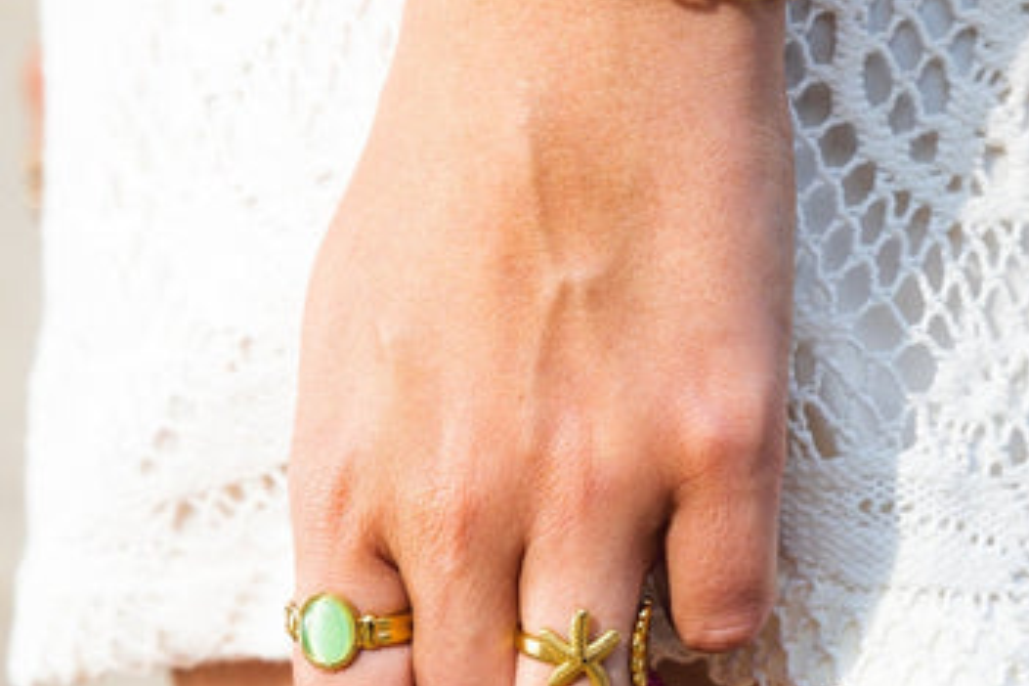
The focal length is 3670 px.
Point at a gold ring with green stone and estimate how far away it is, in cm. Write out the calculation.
Position in the image: (341, 631)
Opposite edges: (285, 625), (411, 631)
Size in the image = √((411 − 285)² + (631 − 625)²) = 126 px
Actual size ≈ 1.8 cm
Depth = focal length × actual size ÷ size in the image = 3670 × 1.8 ÷ 126 = 52.4 cm
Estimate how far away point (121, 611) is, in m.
0.617
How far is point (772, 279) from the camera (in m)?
0.532
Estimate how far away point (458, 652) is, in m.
0.531
